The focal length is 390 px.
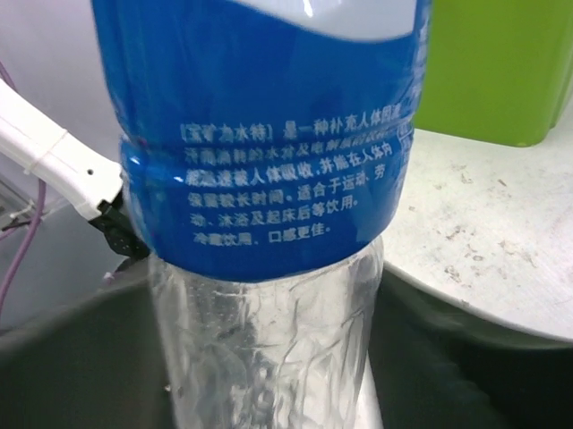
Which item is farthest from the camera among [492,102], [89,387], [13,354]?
[492,102]

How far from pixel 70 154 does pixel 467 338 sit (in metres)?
0.45

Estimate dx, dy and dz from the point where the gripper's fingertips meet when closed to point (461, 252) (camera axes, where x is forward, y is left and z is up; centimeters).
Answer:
(28.7, -20.2, -2.4)

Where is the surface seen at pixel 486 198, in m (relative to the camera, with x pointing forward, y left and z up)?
(0.469, -0.238, 0.019)

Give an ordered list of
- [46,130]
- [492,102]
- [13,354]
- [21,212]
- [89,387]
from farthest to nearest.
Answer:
[21,212] > [492,102] > [46,130] > [89,387] > [13,354]

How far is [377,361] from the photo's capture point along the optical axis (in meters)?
0.11

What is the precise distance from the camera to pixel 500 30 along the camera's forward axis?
0.40m

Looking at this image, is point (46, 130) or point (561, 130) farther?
point (561, 130)

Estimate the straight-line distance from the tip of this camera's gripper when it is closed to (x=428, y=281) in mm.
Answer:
327

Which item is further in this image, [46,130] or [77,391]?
[46,130]

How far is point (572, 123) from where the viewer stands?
0.50 meters

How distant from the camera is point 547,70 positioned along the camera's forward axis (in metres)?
0.41

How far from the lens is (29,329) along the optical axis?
0.239 feet

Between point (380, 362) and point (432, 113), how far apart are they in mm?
492

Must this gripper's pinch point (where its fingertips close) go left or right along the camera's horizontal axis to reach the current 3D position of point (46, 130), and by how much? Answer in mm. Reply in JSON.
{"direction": "left", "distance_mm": 248}

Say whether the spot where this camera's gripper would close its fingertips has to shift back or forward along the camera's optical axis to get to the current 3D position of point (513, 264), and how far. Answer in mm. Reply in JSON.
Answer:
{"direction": "forward", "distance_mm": 262}

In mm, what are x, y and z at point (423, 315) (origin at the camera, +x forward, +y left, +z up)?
(86, -30, -22)

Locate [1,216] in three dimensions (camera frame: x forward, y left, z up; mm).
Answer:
(767, 583, -5)

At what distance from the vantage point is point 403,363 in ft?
0.29

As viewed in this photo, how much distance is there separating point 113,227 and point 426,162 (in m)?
0.41

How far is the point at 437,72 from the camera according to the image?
477mm

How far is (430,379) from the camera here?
75 millimetres

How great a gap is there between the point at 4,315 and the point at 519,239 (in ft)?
2.42

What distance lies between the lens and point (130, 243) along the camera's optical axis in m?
0.46

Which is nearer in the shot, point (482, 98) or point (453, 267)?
point (453, 267)

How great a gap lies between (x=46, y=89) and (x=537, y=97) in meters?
0.70

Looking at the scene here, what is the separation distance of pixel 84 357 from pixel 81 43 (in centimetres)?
66.2
